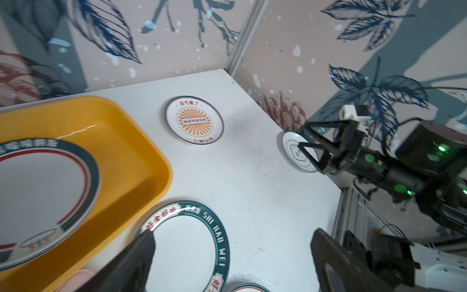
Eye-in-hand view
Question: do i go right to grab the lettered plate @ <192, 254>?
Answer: nope

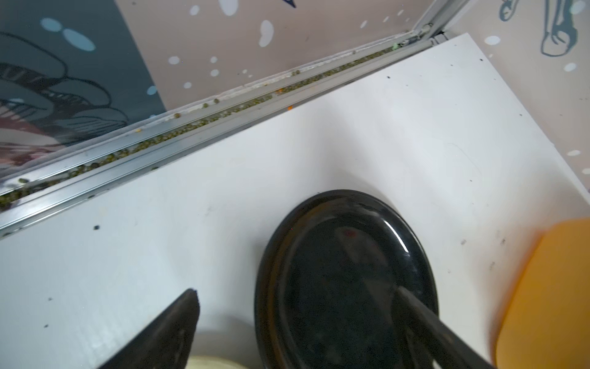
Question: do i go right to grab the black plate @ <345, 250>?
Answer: yep

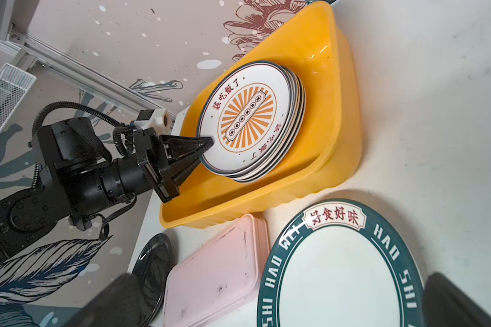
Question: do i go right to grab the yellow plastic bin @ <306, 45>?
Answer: yep

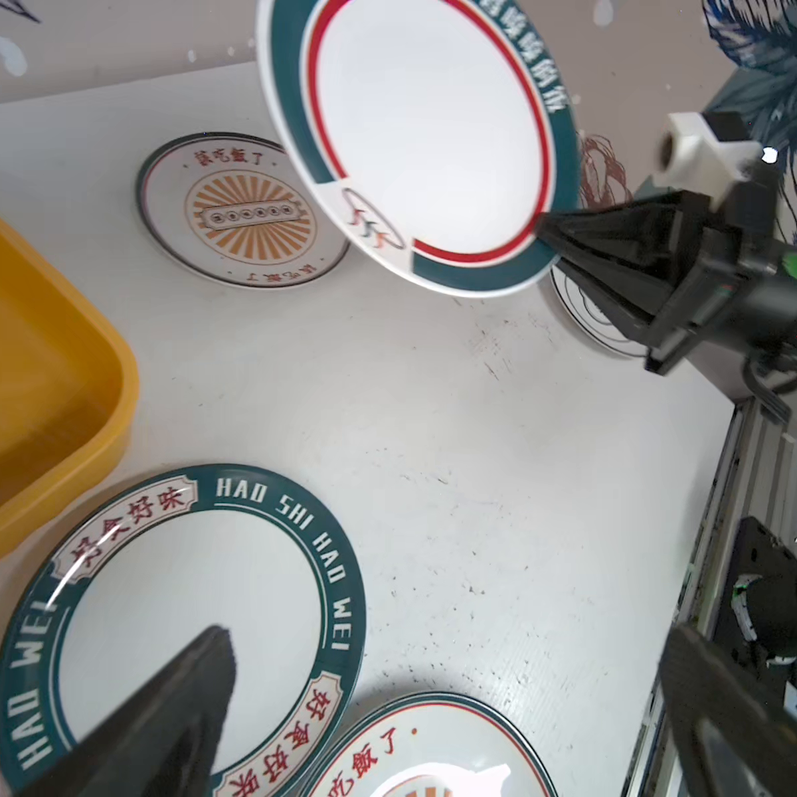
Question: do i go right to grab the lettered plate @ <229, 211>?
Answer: nope

